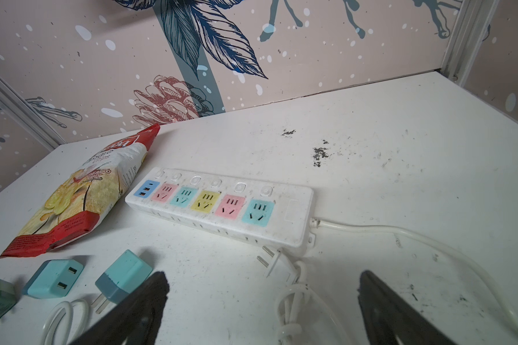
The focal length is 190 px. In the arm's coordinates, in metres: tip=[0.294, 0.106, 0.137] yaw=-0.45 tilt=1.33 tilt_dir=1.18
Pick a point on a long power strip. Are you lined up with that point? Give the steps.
Long power strip: at (220, 205)
Where the gripper would land, going straight down: (290, 332)
Offset right in the picture ≈ -0.078 m
Offset up in the picture ≈ 0.131 m
Picture right, in the arm's axes = (cos(yaw), sin(yaw)) = (cos(-0.45), sin(-0.45)) = (0.900, -0.435)
Picture up, in the arm's axes = (-sin(yaw), cos(yaw)) = (0.435, 0.900)
Move = offset right × picture right + offset up × picture up = -0.078 × (0.900, -0.435) + 0.131 × (0.435, 0.900) = (-0.013, 0.152) m
Target = tip + move = (0.294, 0.106) + (-0.013, 0.152) = (0.281, 0.258) m
Length of the move = √((-0.013)² + 0.152²) = 0.153 m
Lined up (within 0.02 m)? 0.153 ≥ 0.02, so no
